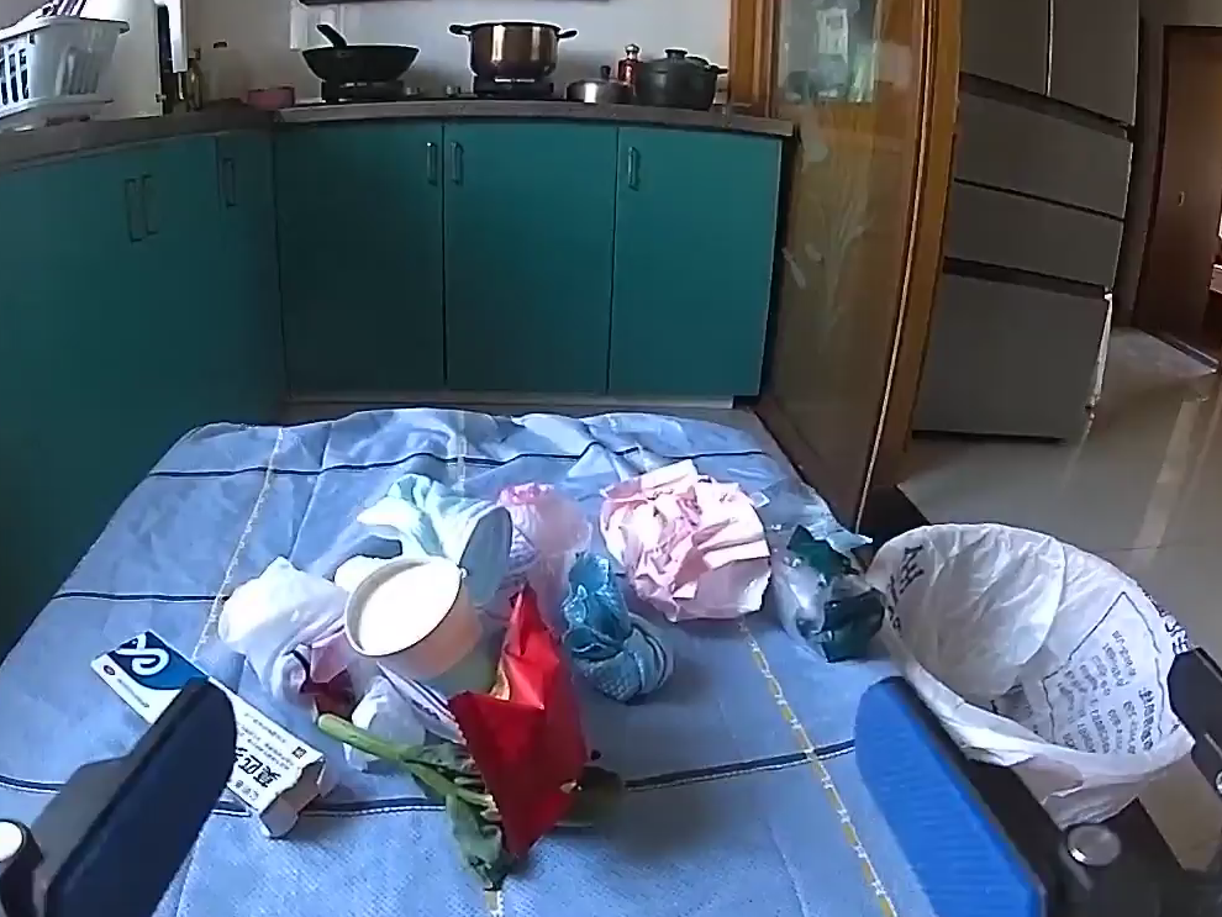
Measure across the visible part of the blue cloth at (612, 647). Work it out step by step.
Actual size ≈ 6.9 cm
Opposite edges: (567, 578), (644, 695)
Size in the image = √((644 − 567)² + (695 − 578)²) = 140 px
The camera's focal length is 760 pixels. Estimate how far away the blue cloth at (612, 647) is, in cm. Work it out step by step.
Distance from the camera = focal length × actual size ÷ size in the image = 760 × 6.9 ÷ 140 = 37.5 cm
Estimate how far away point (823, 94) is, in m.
1.496
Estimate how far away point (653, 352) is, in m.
1.907
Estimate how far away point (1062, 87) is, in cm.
143.2
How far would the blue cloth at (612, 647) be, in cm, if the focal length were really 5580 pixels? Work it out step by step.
Distance from the camera = focal length × actual size ÷ size in the image = 5580 × 6.9 ÷ 140 = 275.0 cm
